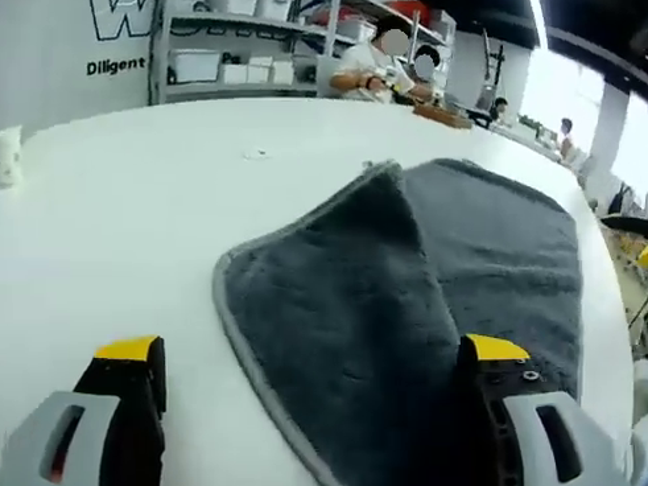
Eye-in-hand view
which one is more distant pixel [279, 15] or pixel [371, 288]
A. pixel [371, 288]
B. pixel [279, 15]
B
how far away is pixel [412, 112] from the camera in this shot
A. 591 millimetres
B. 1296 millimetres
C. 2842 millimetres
B
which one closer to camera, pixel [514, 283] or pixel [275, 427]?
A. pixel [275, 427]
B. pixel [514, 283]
A
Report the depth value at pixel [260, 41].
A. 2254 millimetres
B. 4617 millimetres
A
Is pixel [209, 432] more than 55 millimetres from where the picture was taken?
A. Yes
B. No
A
